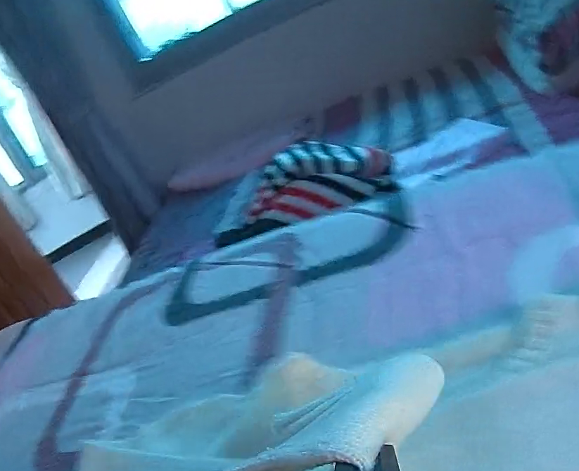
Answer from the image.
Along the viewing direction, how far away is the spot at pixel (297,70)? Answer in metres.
1.90 metres
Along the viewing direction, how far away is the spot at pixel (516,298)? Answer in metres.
0.30 metres
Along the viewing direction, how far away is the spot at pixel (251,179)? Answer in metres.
1.65 metres
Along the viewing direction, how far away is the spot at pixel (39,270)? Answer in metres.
2.74 metres
